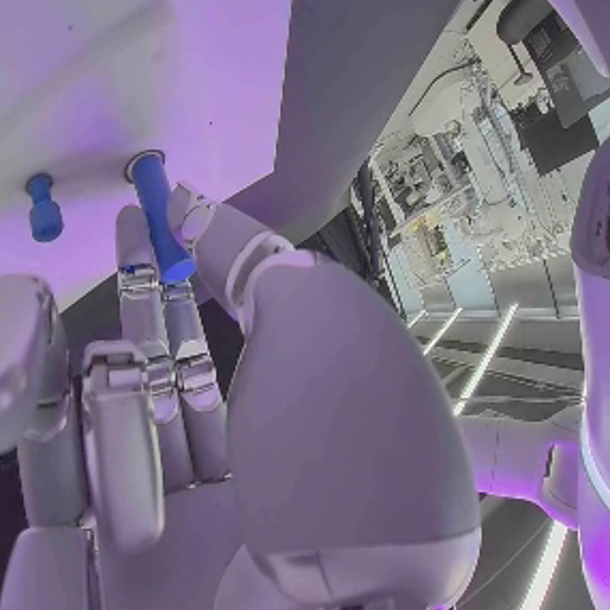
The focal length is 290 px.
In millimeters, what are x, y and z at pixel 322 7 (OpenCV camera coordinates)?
(14, -112, 112)

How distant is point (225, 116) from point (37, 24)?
10.5 cm

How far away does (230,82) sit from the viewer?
0.12 meters

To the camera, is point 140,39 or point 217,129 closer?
point 140,39

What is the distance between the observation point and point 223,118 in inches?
5.53

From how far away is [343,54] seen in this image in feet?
0.51

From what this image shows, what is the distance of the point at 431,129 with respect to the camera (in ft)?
8.14

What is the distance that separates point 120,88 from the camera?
8.0 centimetres

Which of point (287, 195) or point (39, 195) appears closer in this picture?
point (39, 195)

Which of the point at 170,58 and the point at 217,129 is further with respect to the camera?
the point at 217,129

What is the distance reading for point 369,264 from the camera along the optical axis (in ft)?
2.37

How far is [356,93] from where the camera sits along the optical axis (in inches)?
8.12

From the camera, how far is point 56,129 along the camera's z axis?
7.0 cm

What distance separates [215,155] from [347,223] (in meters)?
0.66

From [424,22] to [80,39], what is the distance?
0.695 ft

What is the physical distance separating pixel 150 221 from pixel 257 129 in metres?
0.09

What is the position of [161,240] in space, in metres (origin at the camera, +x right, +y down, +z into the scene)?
(-0.061, -0.023, 0.113)

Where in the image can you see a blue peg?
(161, 230)
